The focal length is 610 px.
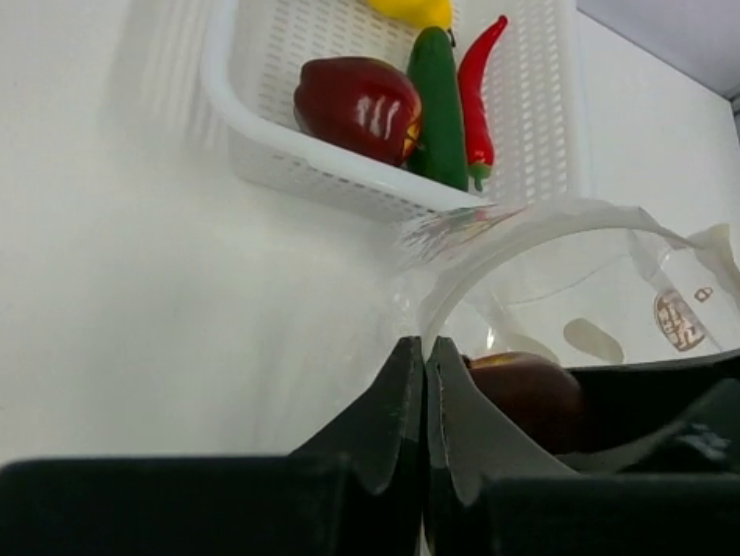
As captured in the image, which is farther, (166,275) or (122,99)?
(122,99)

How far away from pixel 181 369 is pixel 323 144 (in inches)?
5.91

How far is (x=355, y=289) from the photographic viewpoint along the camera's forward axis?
1.387ft

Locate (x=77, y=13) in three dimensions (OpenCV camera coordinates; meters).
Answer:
(-0.187, -0.170, 0.404)

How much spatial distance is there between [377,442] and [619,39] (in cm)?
75.6

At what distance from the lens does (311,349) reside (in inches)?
15.49

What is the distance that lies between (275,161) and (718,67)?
27.18 inches

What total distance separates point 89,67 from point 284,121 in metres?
0.125

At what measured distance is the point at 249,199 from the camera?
1.350 ft

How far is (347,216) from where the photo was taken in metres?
0.441

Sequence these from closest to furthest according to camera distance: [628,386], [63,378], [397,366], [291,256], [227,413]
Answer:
1. [397,366]
2. [628,386]
3. [63,378]
4. [227,413]
5. [291,256]

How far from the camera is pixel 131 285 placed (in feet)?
1.179

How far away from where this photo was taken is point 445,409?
9.7 centimetres

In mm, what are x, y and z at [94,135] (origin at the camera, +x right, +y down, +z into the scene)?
(-166, -86, 381)

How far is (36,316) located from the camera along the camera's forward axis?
1.091ft

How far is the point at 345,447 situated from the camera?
8.3 cm

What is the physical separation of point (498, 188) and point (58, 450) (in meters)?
0.343

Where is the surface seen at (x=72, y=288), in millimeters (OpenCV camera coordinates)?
(-161, 6, 345)

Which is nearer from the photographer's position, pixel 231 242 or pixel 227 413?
pixel 227 413

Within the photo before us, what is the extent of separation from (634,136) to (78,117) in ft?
1.771

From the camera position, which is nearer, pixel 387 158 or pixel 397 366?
pixel 397 366

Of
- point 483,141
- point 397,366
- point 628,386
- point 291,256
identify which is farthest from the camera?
point 483,141

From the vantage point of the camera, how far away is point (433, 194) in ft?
1.144
